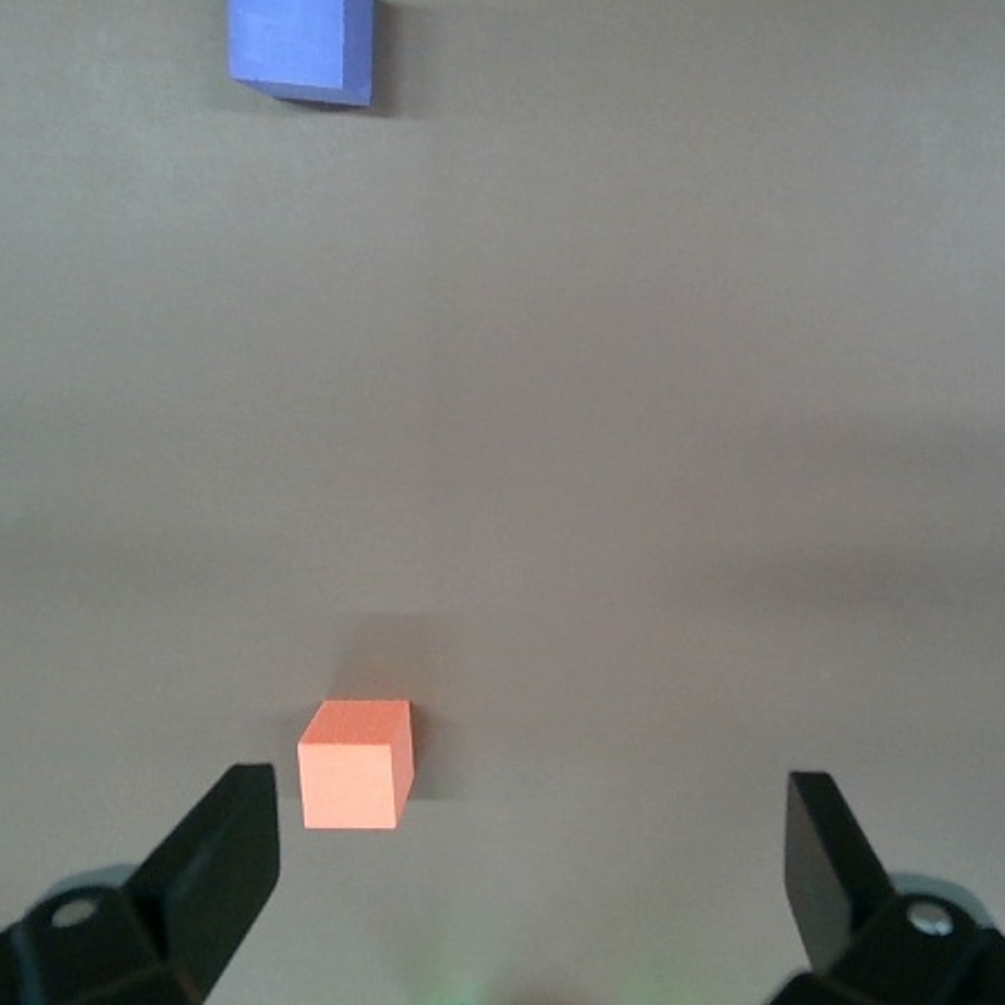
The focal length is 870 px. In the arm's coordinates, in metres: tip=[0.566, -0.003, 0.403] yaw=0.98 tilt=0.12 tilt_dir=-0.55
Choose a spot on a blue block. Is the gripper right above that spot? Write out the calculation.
Blue block: at (301, 14)
Where the gripper would land: (569, 418)
Gap right in the image ~ -0.134 m
Gap up in the image ~ 0.225 m
Image right, in the arm's axes = (cos(yaw), sin(yaw)) = (cos(0.98), sin(0.98)) = (0.557, 0.830)
Image up, in the arm's axes = (-sin(yaw), cos(yaw)) = (-0.830, 0.557)
Move = gap right * image right + gap up * image up = -0.134 * (0.557, 0.830) + 0.225 * (-0.830, 0.557) = (-0.261, 0.014) m
Goal = tip + move = (0.566, -0.003) + (-0.261, 0.014) = (0.305, 0.011) m
Distance to move = sqrt((-0.261)**2 + 0.014**2) = 0.261 m
Lined up (within 0.02 m)? 0.261 >= 0.02, so no
